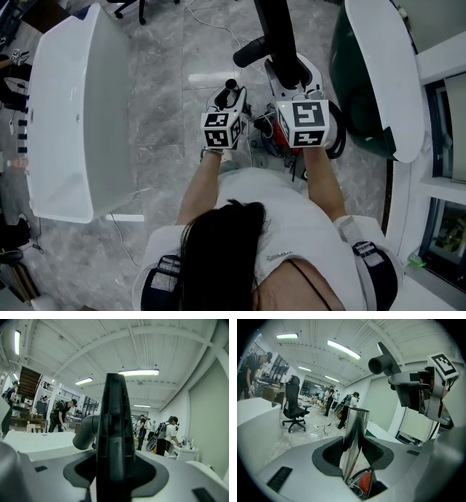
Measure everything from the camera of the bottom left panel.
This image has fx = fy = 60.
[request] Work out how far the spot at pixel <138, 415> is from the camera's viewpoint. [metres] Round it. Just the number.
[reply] 4.78
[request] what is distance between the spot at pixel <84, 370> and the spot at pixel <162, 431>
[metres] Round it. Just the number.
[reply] 3.47
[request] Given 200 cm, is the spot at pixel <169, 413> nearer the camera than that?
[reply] no
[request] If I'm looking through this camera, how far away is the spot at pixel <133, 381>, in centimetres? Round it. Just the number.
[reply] 266
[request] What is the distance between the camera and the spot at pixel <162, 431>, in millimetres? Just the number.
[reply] 1285
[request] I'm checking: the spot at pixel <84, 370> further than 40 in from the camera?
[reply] yes
